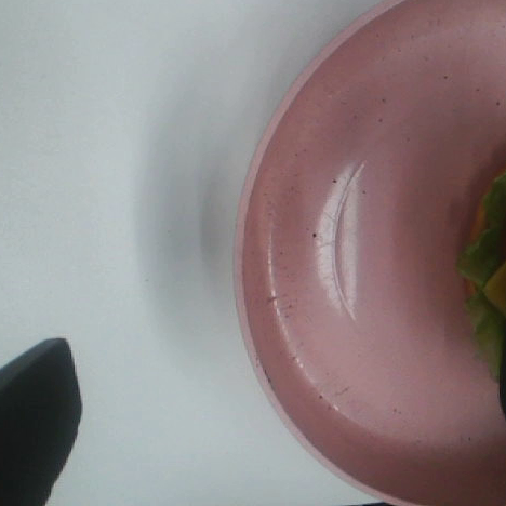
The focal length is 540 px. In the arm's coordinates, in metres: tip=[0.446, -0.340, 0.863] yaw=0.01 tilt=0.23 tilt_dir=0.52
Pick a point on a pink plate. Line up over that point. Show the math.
Pink plate: pixel (386, 141)
Spot straight below the gripper: (238, 267)
Offset right in the picture ~ 0.060 m
Offset up in the picture ~ 0.047 m
Picture right, in the arm's axes = (cos(yaw), sin(yaw)) = (cos(0.01), sin(0.01)) = (1.000, 0.010)
Picture up, in the arm's axes = (-sin(yaw), cos(yaw)) = (-0.010, 1.000)
Move = offset right * picture right + offset up * picture up = 0.060 * (1.000, 0.010) + 0.047 * (-0.010, 1.000) = (0.060, 0.048) m
New position = tip + move = (0.446, -0.340) + (0.060, 0.048) = (0.506, -0.292) m
Distance to move = sqrt(0.060**2 + 0.048**2) = 0.077 m
Lined up to begin with (within 0.02 m)? 0.077 >= 0.02, so no
